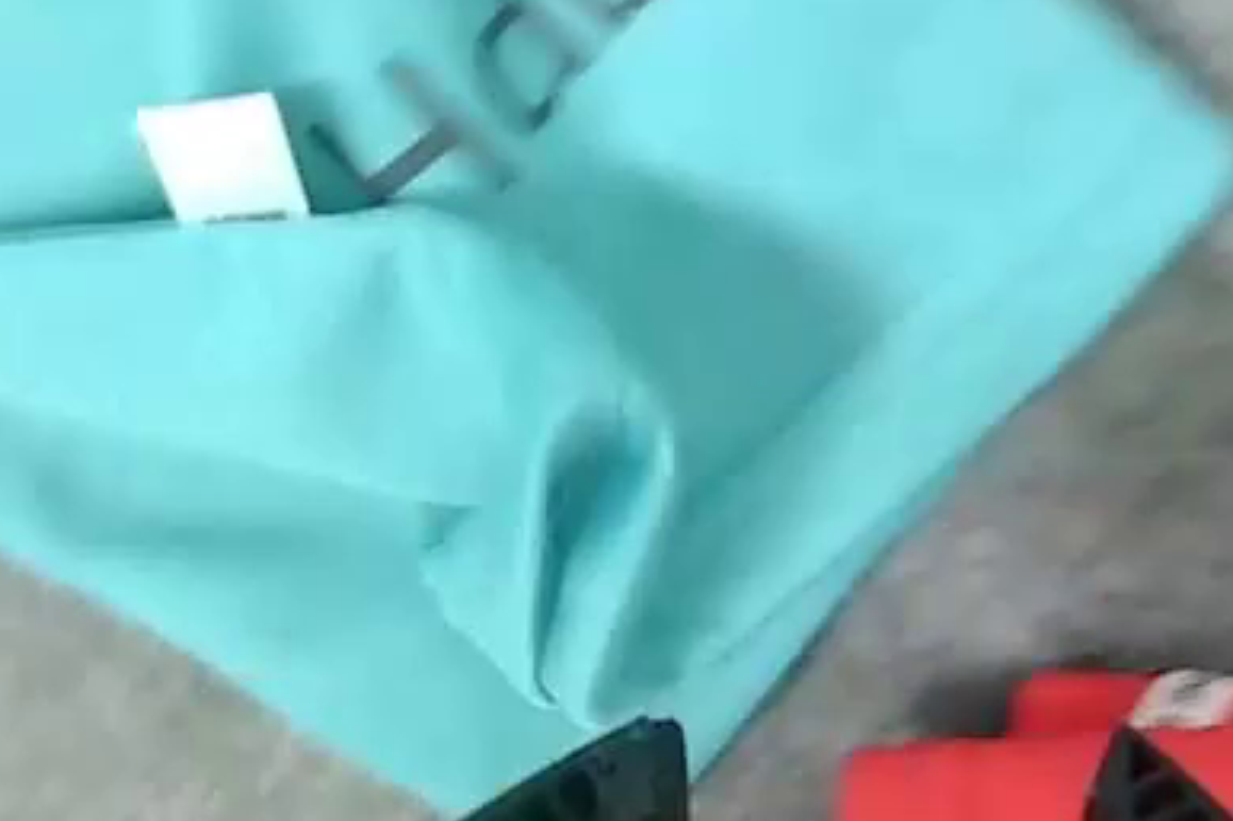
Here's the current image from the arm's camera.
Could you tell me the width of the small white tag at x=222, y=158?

I'd estimate 16 mm.

